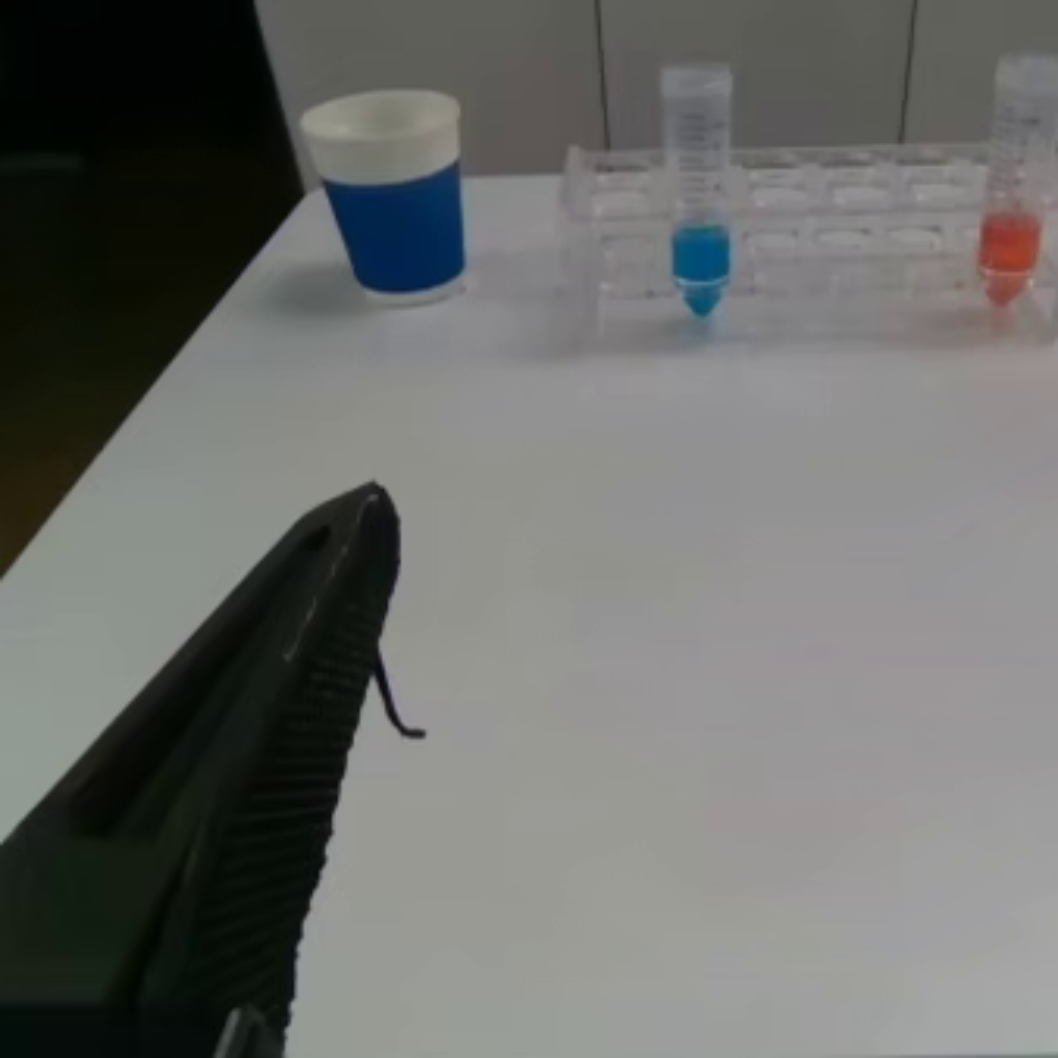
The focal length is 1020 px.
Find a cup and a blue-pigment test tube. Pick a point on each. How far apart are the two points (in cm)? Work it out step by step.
Cup: pixel (383, 129), depth ≈ 52.2 cm
Blue-pigment test tube: pixel (696, 82), depth ≈ 44.0 cm
Offset across the image ≈ 16.2 cm
Depth offset = 52.2 − 44.0 = 8.2 cm
Total distance = √(offset across the image² + depth offset²) = √(16.2² + 8.2²) = 18.2 cm
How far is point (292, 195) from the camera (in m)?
2.656
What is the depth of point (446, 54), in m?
1.225
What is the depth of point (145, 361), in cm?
204.2
